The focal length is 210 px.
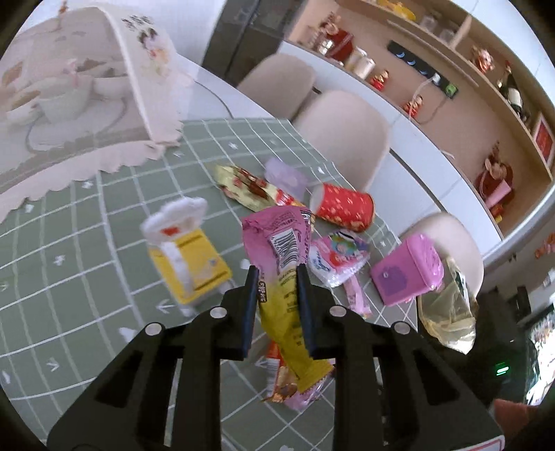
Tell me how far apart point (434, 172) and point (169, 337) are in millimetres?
1093

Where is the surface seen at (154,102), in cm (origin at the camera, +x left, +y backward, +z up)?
(19.4, -26.3, 19.1)

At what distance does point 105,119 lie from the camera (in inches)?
10.17

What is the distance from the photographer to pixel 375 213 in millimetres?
415

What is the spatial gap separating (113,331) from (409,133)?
1.131 m

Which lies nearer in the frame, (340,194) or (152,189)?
(152,189)

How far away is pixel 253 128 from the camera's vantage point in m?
0.408

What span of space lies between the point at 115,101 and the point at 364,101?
0.887m

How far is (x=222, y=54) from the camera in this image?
128.9cm

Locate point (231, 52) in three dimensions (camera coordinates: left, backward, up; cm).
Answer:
(33.8, -123.2, 130.2)

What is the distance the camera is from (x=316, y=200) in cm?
30.6

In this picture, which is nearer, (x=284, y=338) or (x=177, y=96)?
(x=284, y=338)

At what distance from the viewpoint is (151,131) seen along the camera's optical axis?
25.6 centimetres

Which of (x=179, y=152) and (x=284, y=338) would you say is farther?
(x=179, y=152)

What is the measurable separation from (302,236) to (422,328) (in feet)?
1.321

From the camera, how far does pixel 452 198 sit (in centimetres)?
74.8

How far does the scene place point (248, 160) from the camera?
0.338 m
